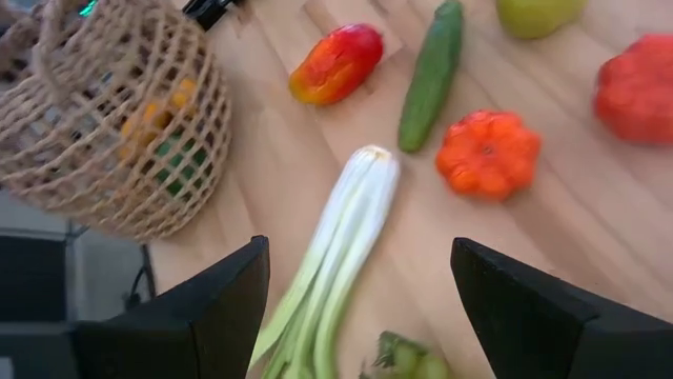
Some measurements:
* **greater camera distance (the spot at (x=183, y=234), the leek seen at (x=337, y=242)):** spot at (x=183, y=234)
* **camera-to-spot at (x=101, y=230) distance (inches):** 16.6
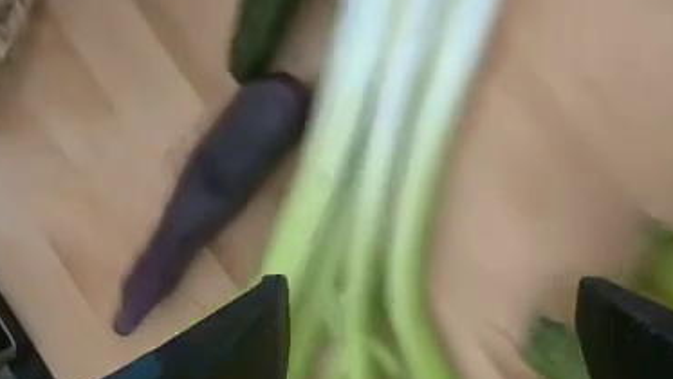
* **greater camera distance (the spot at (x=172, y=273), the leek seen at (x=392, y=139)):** spot at (x=172, y=273)
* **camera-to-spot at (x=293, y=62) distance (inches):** 11.1
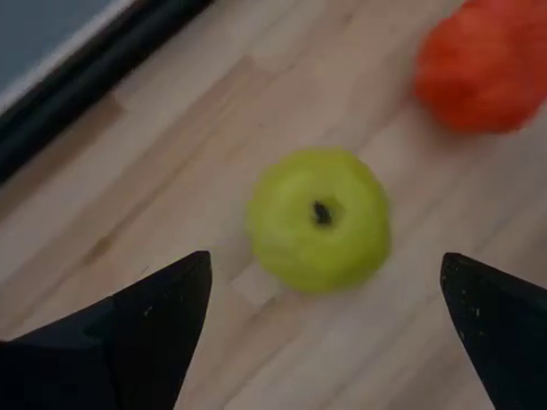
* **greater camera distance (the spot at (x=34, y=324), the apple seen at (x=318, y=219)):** spot at (x=34, y=324)
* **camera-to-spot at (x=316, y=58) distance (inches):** 9.2
